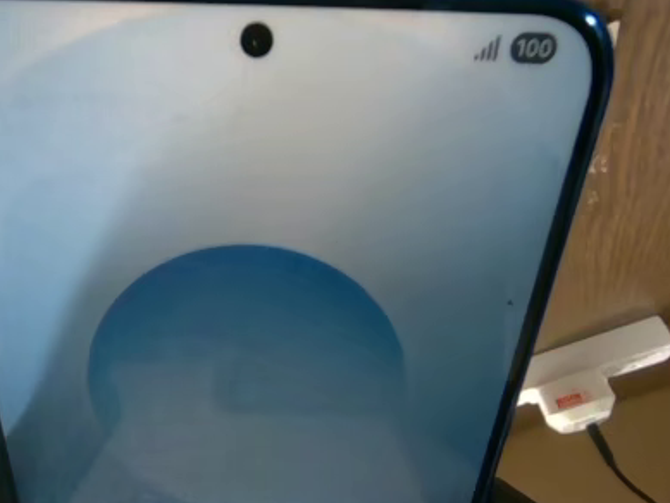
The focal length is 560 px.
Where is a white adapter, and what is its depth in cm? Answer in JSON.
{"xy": [570, 371], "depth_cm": 43.6}
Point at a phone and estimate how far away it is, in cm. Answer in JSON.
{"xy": [257, 178], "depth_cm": 6.4}
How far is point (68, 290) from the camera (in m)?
0.07
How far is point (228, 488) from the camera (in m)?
0.09
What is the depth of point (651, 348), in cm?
41.9
